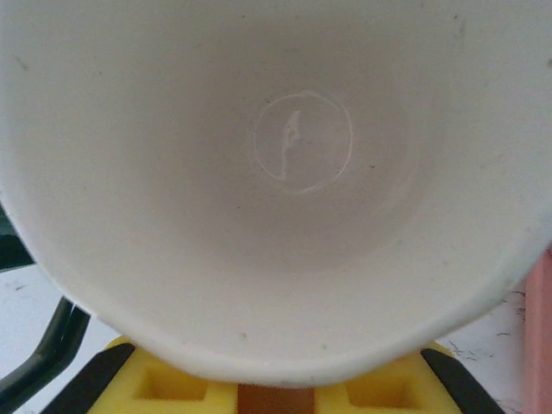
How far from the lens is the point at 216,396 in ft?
0.17

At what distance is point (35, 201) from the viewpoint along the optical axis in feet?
0.18

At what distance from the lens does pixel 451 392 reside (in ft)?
0.17

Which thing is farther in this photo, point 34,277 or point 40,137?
point 34,277

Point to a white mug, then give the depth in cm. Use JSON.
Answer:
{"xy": [293, 172], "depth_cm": 13.3}

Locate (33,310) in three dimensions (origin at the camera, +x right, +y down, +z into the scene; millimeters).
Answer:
(-129, 56, 179)

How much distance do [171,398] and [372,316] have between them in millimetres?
39

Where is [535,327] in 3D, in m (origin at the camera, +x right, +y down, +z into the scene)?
(0.104, 0.049, 0.134)

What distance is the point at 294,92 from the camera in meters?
0.13

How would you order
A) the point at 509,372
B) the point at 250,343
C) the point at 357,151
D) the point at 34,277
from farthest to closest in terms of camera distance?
the point at 34,277, the point at 509,372, the point at 357,151, the point at 250,343

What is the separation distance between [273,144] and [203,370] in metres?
0.10

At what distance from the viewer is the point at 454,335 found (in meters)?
0.14

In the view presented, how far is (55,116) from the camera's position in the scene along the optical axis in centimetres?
6.4

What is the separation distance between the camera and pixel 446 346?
144 mm

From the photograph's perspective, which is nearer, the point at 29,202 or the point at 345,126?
the point at 29,202

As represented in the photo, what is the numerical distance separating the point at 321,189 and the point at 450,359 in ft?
0.25

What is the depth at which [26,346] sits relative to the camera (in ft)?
0.59

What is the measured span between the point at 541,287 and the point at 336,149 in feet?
0.33
